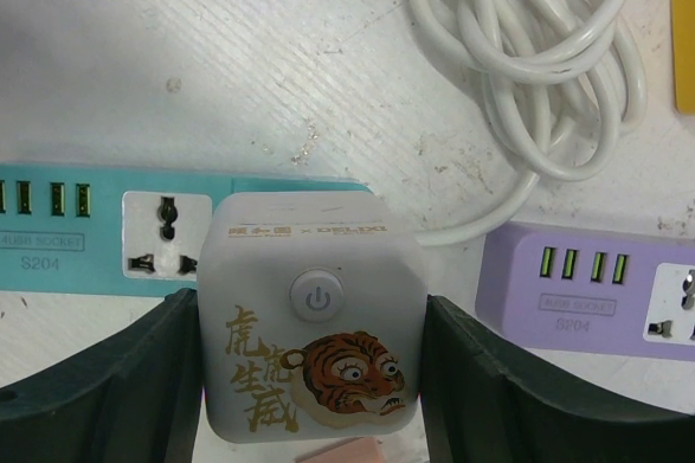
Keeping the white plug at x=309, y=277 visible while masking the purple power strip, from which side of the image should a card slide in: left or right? right
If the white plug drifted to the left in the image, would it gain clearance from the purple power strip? yes
